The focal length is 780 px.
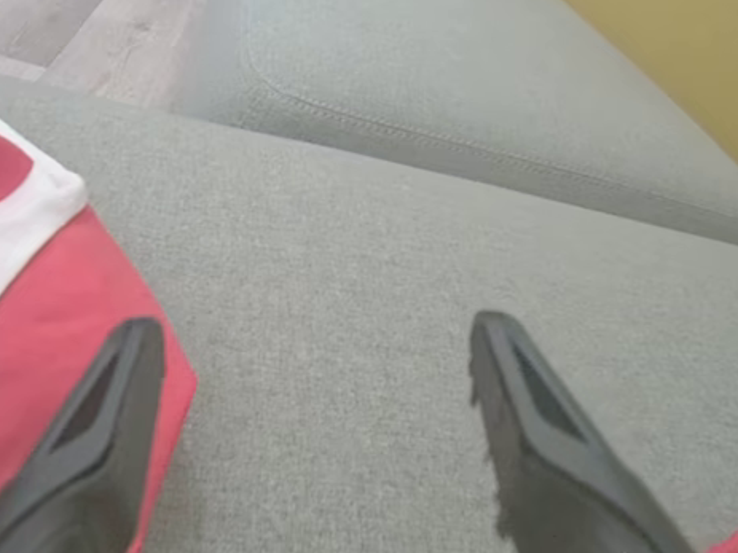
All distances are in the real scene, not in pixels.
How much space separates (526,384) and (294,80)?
0.576 m

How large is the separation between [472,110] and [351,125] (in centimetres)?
11.4

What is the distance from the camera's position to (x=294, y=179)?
16.04 inches

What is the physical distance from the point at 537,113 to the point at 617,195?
99mm

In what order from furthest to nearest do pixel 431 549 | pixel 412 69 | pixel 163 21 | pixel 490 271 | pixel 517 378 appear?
pixel 163 21 > pixel 412 69 > pixel 490 271 > pixel 431 549 > pixel 517 378

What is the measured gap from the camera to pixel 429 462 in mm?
261

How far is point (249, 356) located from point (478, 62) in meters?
0.540

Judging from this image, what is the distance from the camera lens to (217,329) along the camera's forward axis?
11.01 inches

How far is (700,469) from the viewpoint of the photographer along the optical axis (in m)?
0.302

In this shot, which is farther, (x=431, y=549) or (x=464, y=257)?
(x=464, y=257)

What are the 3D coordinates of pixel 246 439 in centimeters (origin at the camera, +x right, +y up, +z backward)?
(-3.8, -5.1, -24.3)

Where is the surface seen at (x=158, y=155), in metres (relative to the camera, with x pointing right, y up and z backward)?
(-0.106, 0.061, -0.388)

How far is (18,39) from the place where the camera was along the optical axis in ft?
4.350

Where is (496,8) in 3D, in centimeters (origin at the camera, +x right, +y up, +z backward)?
(15.5, 32.6, -95.6)

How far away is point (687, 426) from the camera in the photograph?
1.058ft

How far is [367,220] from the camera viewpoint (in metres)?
0.388

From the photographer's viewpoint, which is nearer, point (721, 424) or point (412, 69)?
point (721, 424)

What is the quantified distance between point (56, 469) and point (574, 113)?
0.704m

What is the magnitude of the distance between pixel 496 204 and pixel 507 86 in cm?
28.7

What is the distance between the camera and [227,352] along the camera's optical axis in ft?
0.890

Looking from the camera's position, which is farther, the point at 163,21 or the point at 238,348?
the point at 163,21

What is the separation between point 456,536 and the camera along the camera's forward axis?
0.790ft

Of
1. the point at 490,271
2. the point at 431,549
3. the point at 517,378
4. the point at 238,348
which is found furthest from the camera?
the point at 490,271
